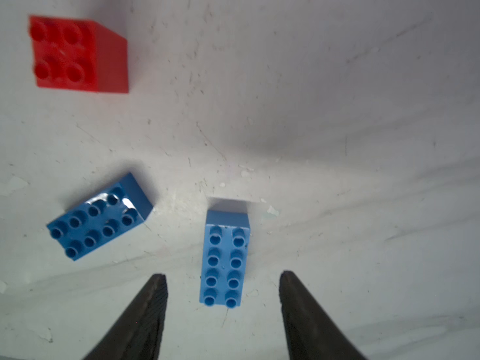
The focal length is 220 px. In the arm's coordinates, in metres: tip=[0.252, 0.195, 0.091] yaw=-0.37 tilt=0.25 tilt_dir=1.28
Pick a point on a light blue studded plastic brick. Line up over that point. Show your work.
Light blue studded plastic brick: at (228, 228)
Where the gripper would land: (224, 210)
Offset right in the picture: about 0.003 m
Offset up in the picture: about -0.007 m
Picture right, in the arm's axes = (cos(yaw), sin(yaw)) = (cos(-0.37), sin(-0.37)) = (0.932, -0.362)
Picture up, in the arm's axes = (-sin(yaw), cos(yaw)) = (0.362, 0.932)
Move = offset right * picture right + offset up * picture up = 0.003 * (0.932, -0.362) + (-0.007) * (0.362, 0.932) = (0.000, -0.008) m
Target = tip + move = (0.252, 0.195) + (0.000, -0.008) = (0.252, 0.187) m
Distance to move = sqrt(0.000^2 + (-0.008)^2) = 0.008 m
Lined up already (within 0.02 m)? 0.008 < 0.02, so yes
